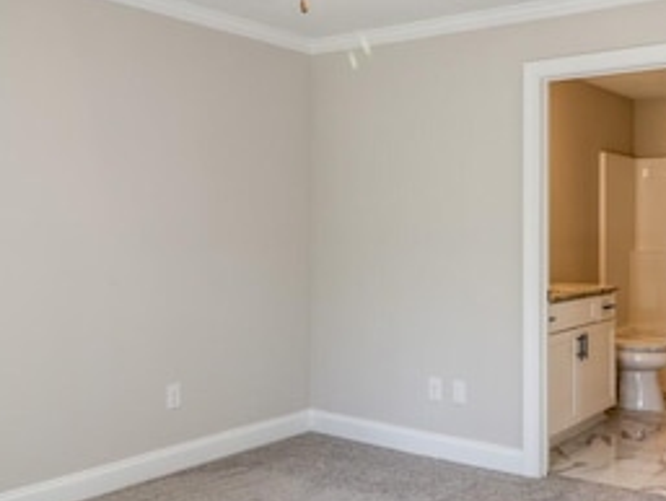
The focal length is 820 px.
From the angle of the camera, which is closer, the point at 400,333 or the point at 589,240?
the point at 400,333

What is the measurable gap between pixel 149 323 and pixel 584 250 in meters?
3.16

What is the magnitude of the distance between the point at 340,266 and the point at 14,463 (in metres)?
2.05

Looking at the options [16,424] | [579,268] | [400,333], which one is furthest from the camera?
[579,268]

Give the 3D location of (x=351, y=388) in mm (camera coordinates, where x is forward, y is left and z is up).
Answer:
(4869, -124, -815)

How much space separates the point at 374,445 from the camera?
4.70 m

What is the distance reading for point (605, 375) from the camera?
16.5 feet

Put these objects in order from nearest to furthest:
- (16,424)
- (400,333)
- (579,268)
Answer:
(16,424), (400,333), (579,268)

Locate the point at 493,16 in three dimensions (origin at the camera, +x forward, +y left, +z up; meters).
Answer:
(4.15, -0.84, 1.20)

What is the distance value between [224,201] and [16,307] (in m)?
1.25

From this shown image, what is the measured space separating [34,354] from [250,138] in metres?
1.65

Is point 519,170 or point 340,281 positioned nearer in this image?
point 519,170

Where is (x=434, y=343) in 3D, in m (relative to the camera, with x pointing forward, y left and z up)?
(4.50, -0.57, -0.52)

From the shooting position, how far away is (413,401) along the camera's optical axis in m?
4.59

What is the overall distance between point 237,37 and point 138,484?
238 centimetres

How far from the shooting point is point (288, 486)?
3.97m

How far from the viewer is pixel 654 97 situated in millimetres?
6210

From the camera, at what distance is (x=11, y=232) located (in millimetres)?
3657

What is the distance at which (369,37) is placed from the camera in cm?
470

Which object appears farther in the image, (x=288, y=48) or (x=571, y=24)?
(x=288, y=48)

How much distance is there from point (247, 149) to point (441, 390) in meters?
1.72

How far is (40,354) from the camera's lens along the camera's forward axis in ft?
12.3

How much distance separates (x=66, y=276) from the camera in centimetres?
385
